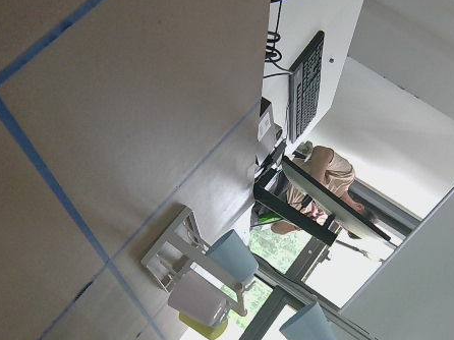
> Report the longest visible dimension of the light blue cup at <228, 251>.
91 millimeters
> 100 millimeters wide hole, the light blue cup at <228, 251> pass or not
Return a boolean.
True
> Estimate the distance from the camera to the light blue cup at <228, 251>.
848 millimeters
